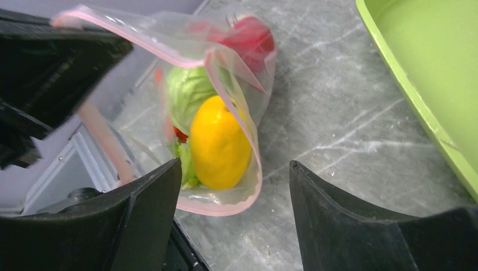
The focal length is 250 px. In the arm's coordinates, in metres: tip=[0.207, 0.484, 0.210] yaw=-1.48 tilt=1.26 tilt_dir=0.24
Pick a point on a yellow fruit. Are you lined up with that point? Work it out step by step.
Yellow fruit: at (218, 144)
Spot straight below the gripper: (301, 196)
Error right in the image ≈ -0.034 m
Error up in the image ≈ 0.030 m
Image right, in the arm's axes = (cos(yaw), sin(yaw)) = (cos(-1.48), sin(-1.48)) = (0.091, -0.996)
Image up, in the arm's axes = (-sin(yaw), cos(yaw)) = (0.996, 0.091)
Move = error right × image right + error up × image up = -0.034 × (0.091, -0.996) + 0.030 × (0.996, 0.091) = (0.027, 0.037) m
Goal = tip + move = (0.207, 0.484) + (0.027, 0.037) = (0.234, 0.521) m
Distance to move = √(0.027² + 0.037²) = 0.046 m
Lined up (within 0.02 m)? 0.046 ≥ 0.02, so no
